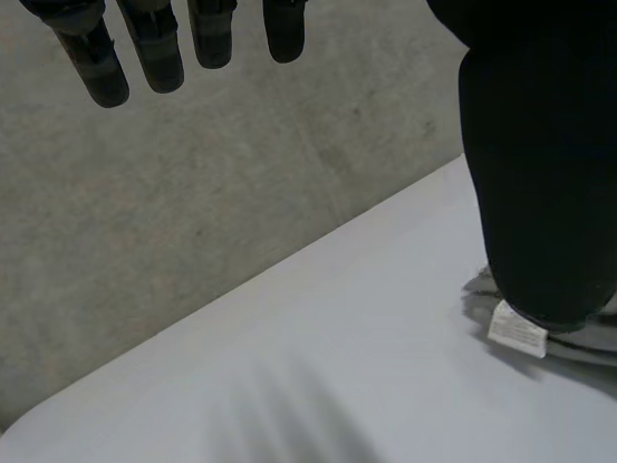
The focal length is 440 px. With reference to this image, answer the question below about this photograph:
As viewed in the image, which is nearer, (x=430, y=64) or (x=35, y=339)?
(x=35, y=339)

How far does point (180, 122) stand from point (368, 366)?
426 millimetres

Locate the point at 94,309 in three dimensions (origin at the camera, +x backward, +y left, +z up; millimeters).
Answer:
(-608, 301, -110)

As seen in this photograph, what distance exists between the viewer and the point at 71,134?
569mm

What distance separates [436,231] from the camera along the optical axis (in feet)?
1.839

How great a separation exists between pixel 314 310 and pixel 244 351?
9.0 cm

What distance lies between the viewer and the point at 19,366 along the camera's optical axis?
0.586 metres

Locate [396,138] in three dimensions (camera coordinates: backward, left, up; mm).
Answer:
(-730, -147, 154)

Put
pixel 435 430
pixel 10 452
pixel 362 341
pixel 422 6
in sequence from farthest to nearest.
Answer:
pixel 422 6 > pixel 10 452 > pixel 362 341 > pixel 435 430

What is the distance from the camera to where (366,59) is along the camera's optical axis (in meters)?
0.692

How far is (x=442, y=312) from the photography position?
0.405 meters

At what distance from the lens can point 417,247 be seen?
1.781ft

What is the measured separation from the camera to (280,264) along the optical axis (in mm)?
673

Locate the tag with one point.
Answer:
[518,330]

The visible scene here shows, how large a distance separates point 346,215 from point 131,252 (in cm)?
33.3

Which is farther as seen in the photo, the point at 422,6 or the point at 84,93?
the point at 422,6

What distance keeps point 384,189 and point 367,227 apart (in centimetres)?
10.6

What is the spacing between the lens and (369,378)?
1.191 ft
